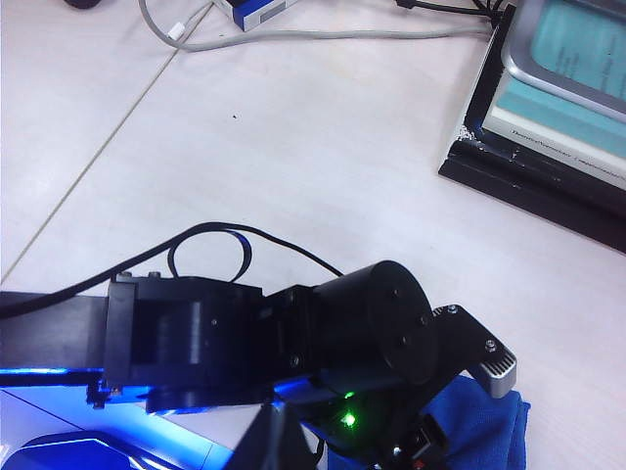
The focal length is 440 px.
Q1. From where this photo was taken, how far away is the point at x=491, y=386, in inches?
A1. Depth: 11 inches.

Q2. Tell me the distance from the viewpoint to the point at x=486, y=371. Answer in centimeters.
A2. That's 28 centimeters.

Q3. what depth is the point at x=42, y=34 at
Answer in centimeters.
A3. I'd say 50 centimeters.

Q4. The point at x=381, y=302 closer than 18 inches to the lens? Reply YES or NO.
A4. YES

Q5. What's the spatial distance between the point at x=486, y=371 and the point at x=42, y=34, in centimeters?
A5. Roughly 57 centimeters in a straight line.

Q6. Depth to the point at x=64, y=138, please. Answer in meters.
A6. I'd say 0.46 meters.

